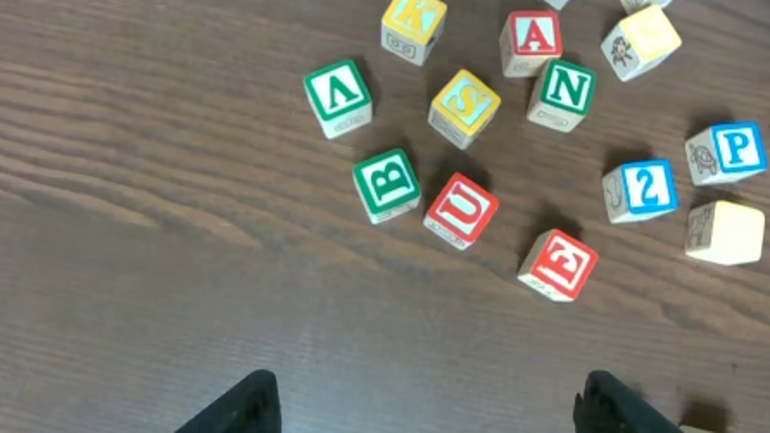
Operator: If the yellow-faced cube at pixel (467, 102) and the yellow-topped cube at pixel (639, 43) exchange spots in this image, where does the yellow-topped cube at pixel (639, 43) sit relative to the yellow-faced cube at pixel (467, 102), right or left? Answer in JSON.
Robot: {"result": "left"}
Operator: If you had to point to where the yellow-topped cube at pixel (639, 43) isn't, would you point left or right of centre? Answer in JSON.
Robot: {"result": "left"}
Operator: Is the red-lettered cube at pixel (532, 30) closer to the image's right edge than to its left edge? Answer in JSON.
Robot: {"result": "yes"}
